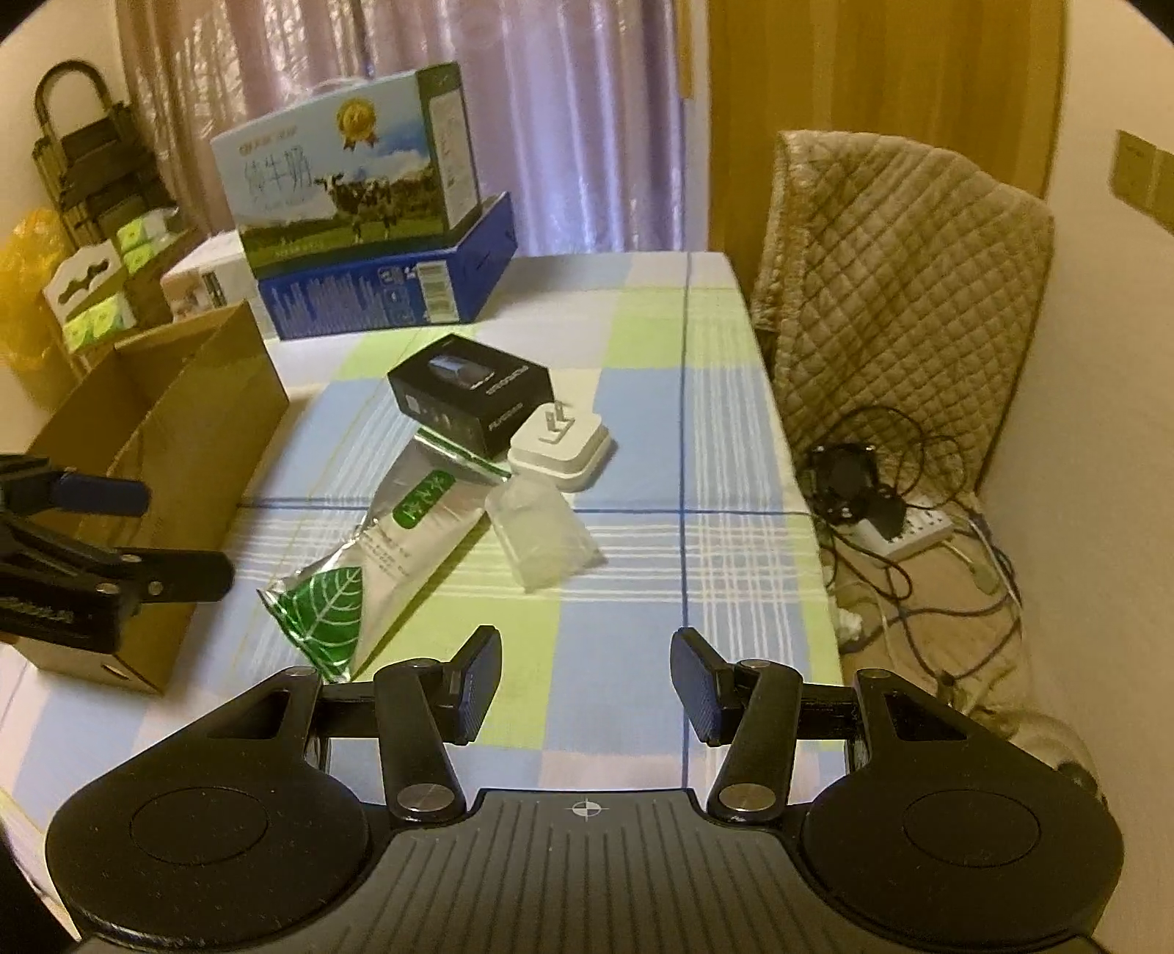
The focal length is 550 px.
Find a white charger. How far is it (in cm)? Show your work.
Pixel: (560, 442)
Endpoints: (519, 428), (602, 462)
Apparent size = √((602 − 519)² + (462 − 428)²) = 90 px
Physical size ≈ 6.6 cm
Distance = focal length × physical size / apparent size = 550 × 6.6 / 90 = 40.3 cm
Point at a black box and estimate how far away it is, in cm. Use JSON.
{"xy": [475, 392], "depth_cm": 41.4}
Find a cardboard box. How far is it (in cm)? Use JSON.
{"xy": [356, 170], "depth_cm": 44.6}
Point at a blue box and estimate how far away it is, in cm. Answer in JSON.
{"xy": [442, 286], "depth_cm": 54.2}
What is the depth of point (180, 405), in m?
0.335
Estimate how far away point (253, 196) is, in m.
0.462
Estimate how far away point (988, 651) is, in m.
0.575
